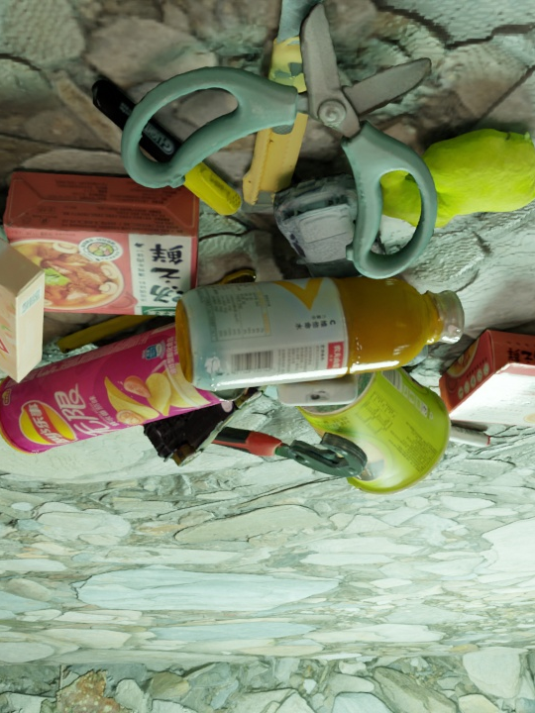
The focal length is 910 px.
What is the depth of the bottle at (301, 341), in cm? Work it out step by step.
Opposite edges: (177, 343), (462, 308)
Physical span parallel to the image plane ≈ 19.0 cm
Span in the image = √((462 - 177)² + (343 - 308)²) = 287 px
Depth = focal length × physical span / span in the image = 910 × 19.0 / 287 = 60.2 cm
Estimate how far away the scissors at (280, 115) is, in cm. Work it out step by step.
Opposite edges: (133, 109), (434, 233)
Physical span parallel to the image plane ≈ 17.6 cm
Span in the image = √((434 - 133)² + (233 - 109)²) = 326 px
Depth = focal length × physical span / span in the image = 910 × 17.6 / 326 = 49.1 cm
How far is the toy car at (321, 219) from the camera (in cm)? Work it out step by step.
Opposite edges: (317, 179), (317, 276)
Physical span parallel to the image plane ≈ 6.2 cm
Span in the image = 276 - 179 = 97 px
Depth = focal length × physical span / span in the image = 910 × 6.2 / 97 = 58.2 cm
